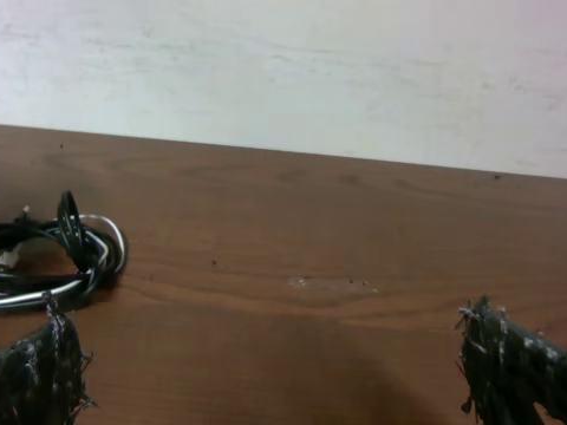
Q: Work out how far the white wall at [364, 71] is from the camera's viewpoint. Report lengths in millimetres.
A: Roughly 532 mm.
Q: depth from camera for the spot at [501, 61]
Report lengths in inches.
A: That's 20.5 in.
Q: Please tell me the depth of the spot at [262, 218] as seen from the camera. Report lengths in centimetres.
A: About 43.4 cm.
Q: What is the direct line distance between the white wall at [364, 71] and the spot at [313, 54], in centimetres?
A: They're about 7.4 cm apart.
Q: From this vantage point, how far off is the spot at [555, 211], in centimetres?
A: I'd estimate 50.8 cm.
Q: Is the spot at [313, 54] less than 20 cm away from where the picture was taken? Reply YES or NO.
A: NO
